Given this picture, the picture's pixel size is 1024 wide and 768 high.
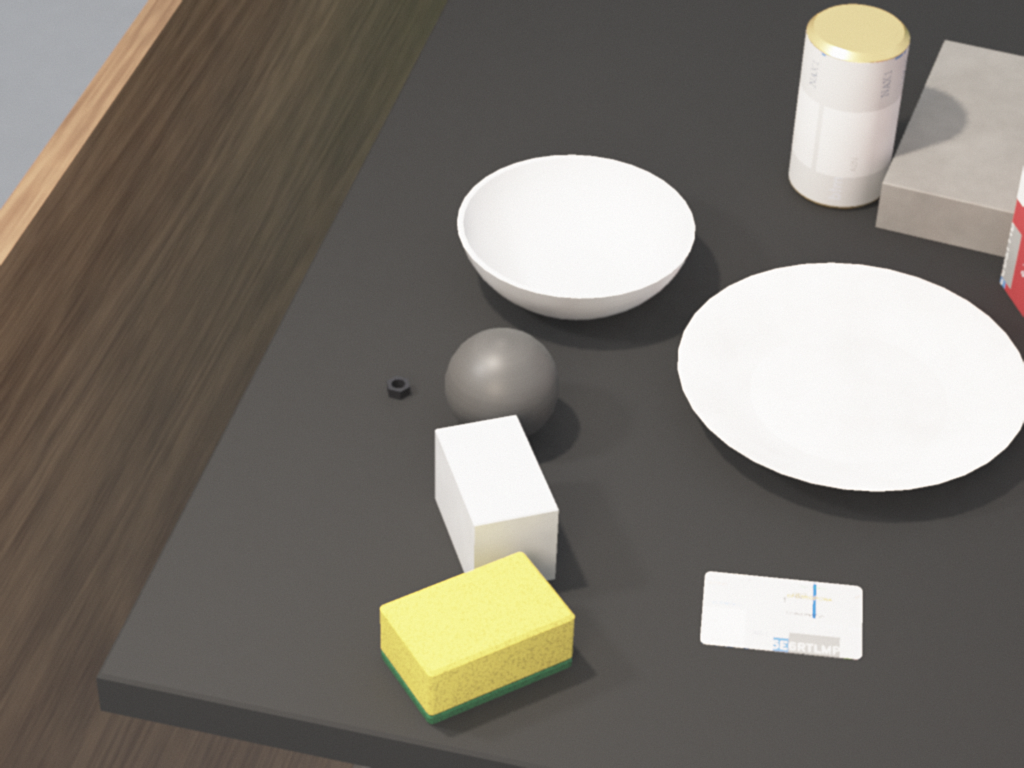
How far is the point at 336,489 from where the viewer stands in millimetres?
1334

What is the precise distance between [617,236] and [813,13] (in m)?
0.333

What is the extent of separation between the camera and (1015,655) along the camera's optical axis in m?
1.248

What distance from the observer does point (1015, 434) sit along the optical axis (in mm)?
1347

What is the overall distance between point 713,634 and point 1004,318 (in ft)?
1.123

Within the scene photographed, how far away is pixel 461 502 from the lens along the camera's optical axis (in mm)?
1260

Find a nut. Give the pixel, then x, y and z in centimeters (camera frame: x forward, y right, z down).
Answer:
[398,387], at (140.2, -6.8, 0.2)

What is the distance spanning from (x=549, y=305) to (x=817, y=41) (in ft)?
0.832

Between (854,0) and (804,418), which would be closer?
(804,418)

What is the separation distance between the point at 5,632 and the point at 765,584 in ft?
1.436

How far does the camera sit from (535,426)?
4.405 feet

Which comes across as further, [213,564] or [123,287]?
[123,287]

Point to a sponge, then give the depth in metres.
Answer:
[476, 637], 1.195 metres

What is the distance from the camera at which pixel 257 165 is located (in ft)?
5.468

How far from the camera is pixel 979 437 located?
135.8 cm

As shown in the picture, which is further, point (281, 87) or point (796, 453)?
point (281, 87)

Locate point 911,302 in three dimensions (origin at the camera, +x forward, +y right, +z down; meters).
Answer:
(1.449, 0.249, -0.051)

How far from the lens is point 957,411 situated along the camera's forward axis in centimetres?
138.9

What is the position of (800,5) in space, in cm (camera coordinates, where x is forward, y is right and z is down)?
(174.6, 21.6, -28.4)
